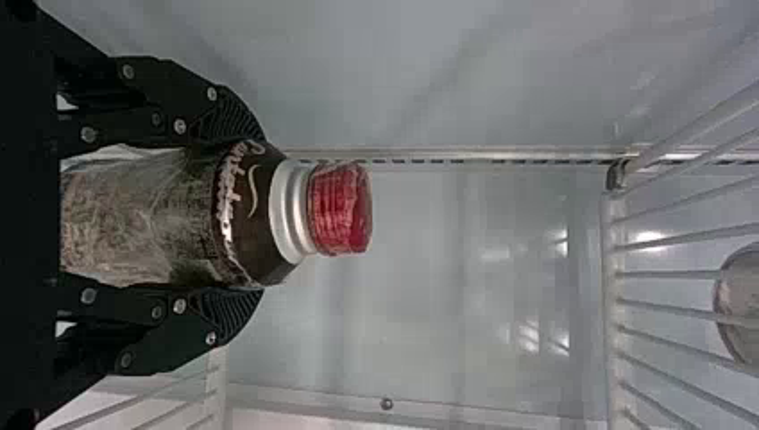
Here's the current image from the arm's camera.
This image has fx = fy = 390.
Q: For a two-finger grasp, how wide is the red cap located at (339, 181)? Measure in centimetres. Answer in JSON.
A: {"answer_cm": 2.1}
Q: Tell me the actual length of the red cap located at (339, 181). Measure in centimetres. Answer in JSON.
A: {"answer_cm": 3.1}
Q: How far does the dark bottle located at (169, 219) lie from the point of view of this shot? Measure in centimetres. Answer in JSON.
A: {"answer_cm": 12.4}
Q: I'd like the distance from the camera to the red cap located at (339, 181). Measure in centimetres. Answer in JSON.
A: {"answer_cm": 12.8}
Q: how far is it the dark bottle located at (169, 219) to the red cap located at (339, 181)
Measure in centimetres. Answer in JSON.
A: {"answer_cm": 5.6}
